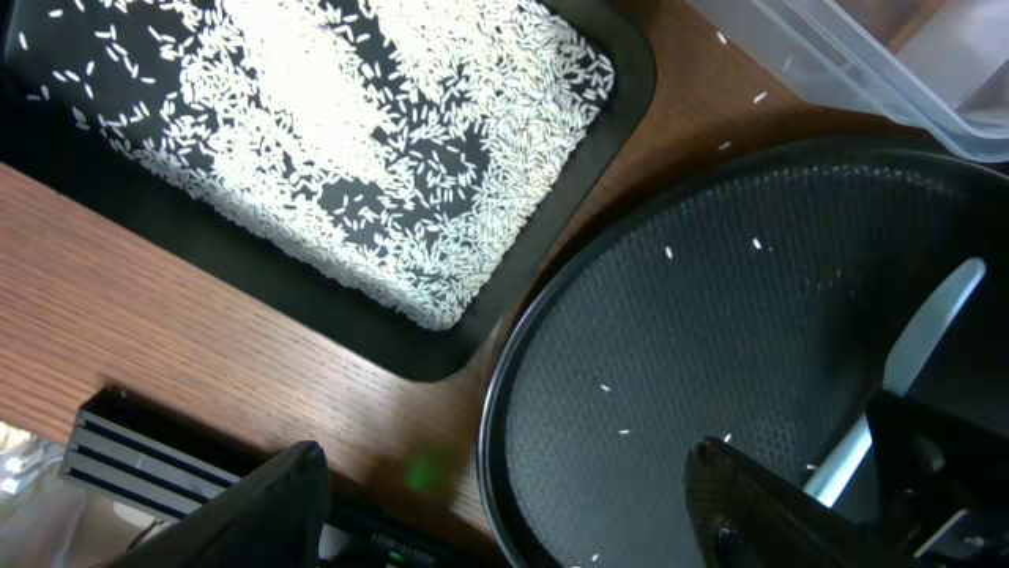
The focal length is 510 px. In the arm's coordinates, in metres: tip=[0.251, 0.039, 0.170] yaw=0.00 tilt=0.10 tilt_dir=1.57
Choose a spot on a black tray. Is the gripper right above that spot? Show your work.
Black tray: at (57, 155)
Spot straight below the gripper: (507, 228)
Gap right in the picture ≈ -0.212 m
Gap up in the picture ≈ 0.037 m
Picture right, in the arm's axes = (cos(yaw), sin(yaw)) = (cos(0.00), sin(0.00)) = (1.000, 0.000)
Picture up, in the arm's axes = (-sin(yaw), cos(yaw)) = (0.000, 1.000)
Move = gap right × picture right + gap up × picture up = -0.212 × (1.000, 0.000) + 0.037 × (0.000, 1.000) = (-0.212, 0.037) m
Target = tip + move = (0.251, 0.039) + (-0.212, 0.037) = (0.039, 0.076) m
Distance to move = √((-0.212)² + 0.037²) = 0.215 m
Lined up (within 0.02 m)? 0.215 ≥ 0.02, so no
